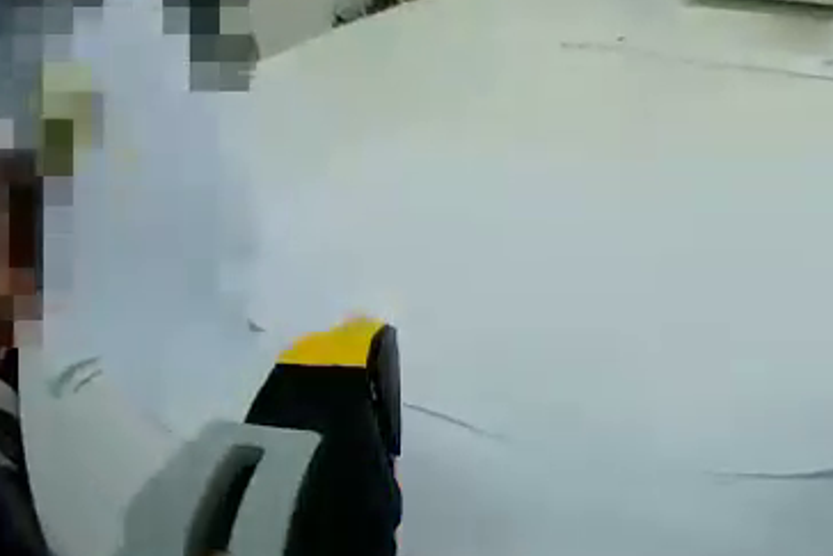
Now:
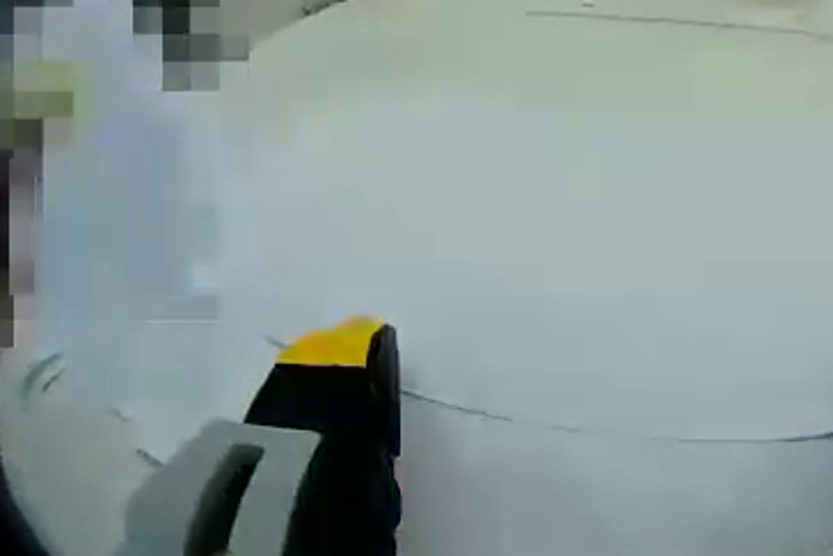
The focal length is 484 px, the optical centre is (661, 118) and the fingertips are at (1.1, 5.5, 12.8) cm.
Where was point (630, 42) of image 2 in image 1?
[659, 82]
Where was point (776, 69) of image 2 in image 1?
[800, 119]
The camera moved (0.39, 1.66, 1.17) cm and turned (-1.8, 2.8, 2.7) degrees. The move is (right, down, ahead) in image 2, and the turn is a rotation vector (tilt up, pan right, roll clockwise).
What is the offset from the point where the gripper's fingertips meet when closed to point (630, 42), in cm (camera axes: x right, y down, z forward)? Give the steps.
Same point in image 1: (659, 82)
Lens distortion: small
Corrected for the turn = (659, 82) rotated by (1.8, -2.8, -2.7) degrees = (633, 67)
Parallax in y = 67 - 42 = 25 px
Pixels from centre = 67 - 118 = -51 px
Depth = (focal length * move down - pixels from centre * move ahead) / parallax = (484 * 1.66 - (-51) * 1.17) / 25 = (803.44 - (-59.67)) / 25 = 863.11 / 25 = 34.5 cm
Right of the camera = (x - centre x) * depth / focal length = (630 - 661) * 34.5 / 484 = -2.2 cm
Down from the camera = (y - centre y) * depth / focal length = (42 - 118) * 34.5 / 484 = -5.4 cm
From the fingertips = (right, down, depth) - fingertips = (-2.2, -5.4, 34.5) - (1.1, 5.5, 12.8) = (-3.3, -10.9, 21.7) cm
Between the fingers? no
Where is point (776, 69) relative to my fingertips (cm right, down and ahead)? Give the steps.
Same point in image 1: (800, 119)
Lens distortion: small
Corrected for the turn = (800, 119) rotated by (1.8, -2.8, -2.7) degrees = (774, 98)
Parallax in y = 98 - 69 = 29 px
Pixels from centre = 98 - 118 = -20 px
Depth = (focal length * move down - pixels from centre * move ahead) / parallax = (484 * 1.66 - (-20) * 1.17) / 29 = (803.44 - (-23.4)) / 29 = 826.84 / 29 = 28.5 cm
Right of the camera ~ 7.0 cm
Down from the camera ~ -2.9 cm
From the fingertips = (right, down, depth) - fingertips = (7.0, -2.9, 28.5) - (1.1, 5.5, 12.8) = (5.9, -8.4, 15.7) cm
Between the fingers? no
